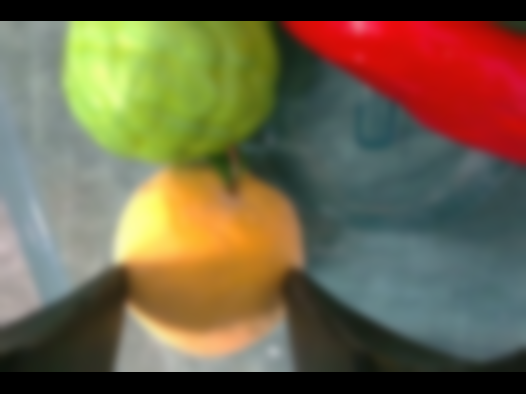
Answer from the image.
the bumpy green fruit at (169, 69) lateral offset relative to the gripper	0.9 centimeters to the left.
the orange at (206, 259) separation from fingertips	1.9 centimeters.
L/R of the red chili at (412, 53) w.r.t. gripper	Right.
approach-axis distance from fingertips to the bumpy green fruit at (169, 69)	2.3 centimeters.
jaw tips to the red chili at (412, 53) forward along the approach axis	2.2 centimeters.
